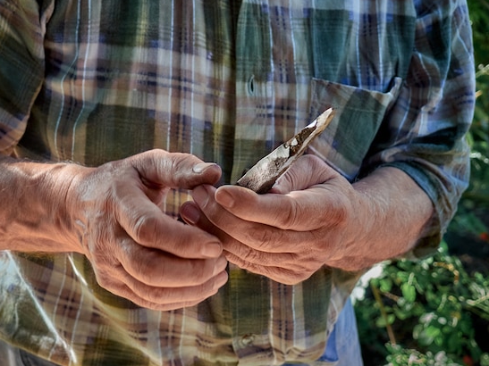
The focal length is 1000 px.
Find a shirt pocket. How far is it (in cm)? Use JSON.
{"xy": [349, 121], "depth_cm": 83.2}
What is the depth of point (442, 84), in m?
0.861
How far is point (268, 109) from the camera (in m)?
0.791
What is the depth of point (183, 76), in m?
0.770
